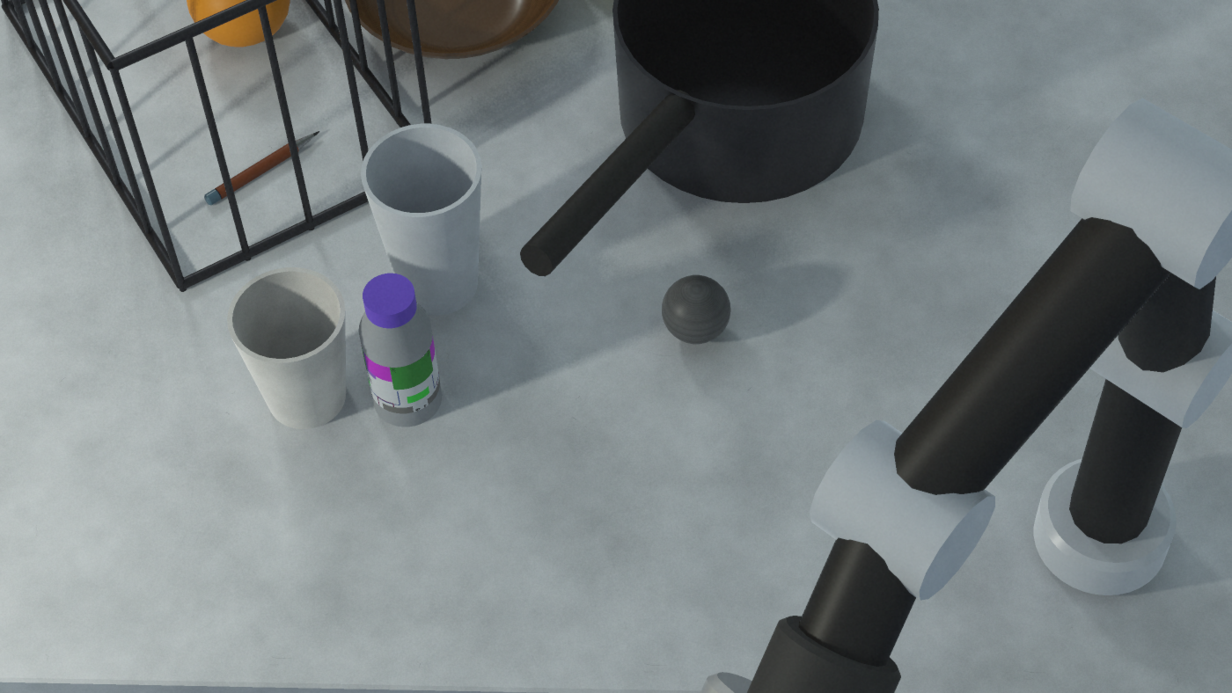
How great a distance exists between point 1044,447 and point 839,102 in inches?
9.91

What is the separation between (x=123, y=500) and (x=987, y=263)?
55.8cm

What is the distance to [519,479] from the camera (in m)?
1.287

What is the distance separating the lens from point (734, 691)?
1038 millimetres

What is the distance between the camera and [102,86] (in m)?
1.274

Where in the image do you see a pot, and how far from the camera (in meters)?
(728, 72), 1.464 meters

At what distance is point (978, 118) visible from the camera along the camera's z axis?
1.441 meters

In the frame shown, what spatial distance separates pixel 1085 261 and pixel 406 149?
51.0 centimetres

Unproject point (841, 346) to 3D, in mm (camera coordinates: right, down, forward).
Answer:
(140, 0, 1337)

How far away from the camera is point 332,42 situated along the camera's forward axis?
1493 millimetres

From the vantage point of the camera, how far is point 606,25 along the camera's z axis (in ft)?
4.911

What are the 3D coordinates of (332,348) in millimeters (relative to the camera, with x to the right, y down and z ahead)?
(-165, 1, 1248)

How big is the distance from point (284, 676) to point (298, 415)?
0.165 m

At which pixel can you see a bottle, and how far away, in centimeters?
(399, 352), 124.7 centimeters

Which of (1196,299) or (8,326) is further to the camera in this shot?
(8,326)

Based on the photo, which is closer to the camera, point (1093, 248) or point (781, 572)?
point (1093, 248)

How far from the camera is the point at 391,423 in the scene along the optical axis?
131.0cm

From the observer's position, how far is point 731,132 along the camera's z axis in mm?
1344

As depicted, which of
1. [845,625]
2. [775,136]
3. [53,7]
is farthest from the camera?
[53,7]
